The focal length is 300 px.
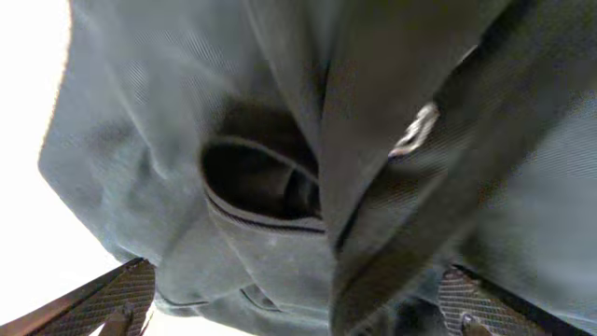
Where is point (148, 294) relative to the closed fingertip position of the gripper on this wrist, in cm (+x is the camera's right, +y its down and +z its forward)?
(-4.6, 0.5, -0.2)

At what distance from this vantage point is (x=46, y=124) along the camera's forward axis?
0.625 ft

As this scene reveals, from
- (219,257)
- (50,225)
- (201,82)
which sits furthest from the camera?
(50,225)

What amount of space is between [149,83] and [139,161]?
6.0cm

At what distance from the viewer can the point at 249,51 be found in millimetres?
108

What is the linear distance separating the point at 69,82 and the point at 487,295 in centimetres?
21.2

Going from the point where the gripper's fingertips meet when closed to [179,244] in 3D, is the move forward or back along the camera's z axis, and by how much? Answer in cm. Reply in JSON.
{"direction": "forward", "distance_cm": 7.5}

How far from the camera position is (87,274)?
28.3 centimetres

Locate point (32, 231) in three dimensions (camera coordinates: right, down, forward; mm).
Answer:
(-245, 56, 274)

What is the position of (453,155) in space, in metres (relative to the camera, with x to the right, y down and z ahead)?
(0.048, -0.004, 0.094)

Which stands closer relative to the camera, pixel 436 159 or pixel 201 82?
pixel 436 159

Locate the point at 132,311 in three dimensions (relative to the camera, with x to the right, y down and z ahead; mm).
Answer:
(-47, 40, 84)

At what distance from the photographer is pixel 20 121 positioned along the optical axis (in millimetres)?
198

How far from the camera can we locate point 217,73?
114 mm

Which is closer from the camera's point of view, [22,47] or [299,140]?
[299,140]

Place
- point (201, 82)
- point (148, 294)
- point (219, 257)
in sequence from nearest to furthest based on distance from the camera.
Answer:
point (148, 294) → point (201, 82) → point (219, 257)

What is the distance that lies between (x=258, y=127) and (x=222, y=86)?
0.069ft

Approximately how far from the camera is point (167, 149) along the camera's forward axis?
0.147 metres

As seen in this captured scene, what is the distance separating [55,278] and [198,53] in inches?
13.13

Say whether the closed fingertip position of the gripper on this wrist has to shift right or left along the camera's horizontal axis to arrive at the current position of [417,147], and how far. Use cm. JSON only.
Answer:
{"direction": "right", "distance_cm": 3.8}

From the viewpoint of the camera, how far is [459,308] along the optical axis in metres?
0.085

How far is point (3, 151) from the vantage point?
0.223 m

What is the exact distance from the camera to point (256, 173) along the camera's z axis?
5.18 inches

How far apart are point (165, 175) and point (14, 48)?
0.369 ft

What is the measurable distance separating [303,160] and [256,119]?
2.5 cm

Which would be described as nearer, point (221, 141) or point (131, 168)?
point (221, 141)

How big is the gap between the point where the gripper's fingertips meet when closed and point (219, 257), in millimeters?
82
